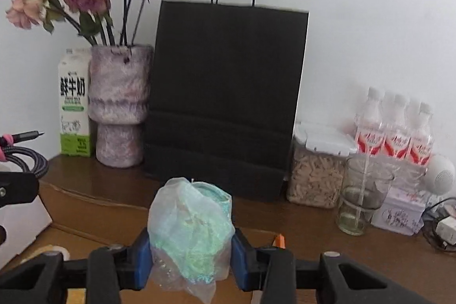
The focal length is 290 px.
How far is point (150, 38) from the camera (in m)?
0.568
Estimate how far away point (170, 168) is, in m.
0.534
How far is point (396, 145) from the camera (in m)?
0.455
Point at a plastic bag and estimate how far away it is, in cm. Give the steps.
Location: (190, 226)
Edges: (149, 234), (230, 246)
Apparent size = √((230 - 149)² + (246 - 234)²) = 82 px
Physical size ≈ 3.4 cm
Distance = focal length × physical size / apparent size = 290 × 3.4 / 82 = 12.0 cm
